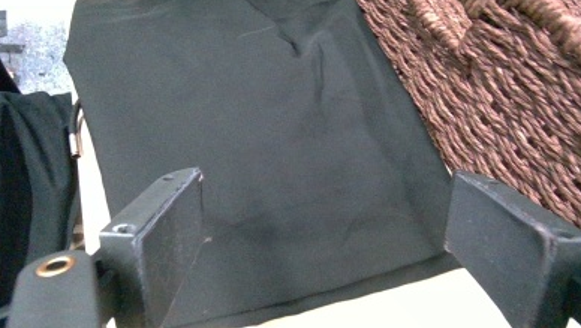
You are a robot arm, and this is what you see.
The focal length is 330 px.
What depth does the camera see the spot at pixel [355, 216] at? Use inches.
about 7.3 inches
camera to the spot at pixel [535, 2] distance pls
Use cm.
about 13.7 centimeters
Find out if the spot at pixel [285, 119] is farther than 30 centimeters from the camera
no
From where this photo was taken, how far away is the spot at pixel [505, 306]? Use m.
about 0.075 meters
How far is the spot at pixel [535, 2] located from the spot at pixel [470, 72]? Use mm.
about 52 millimeters
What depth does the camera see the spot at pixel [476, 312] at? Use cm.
about 18.9 centimeters
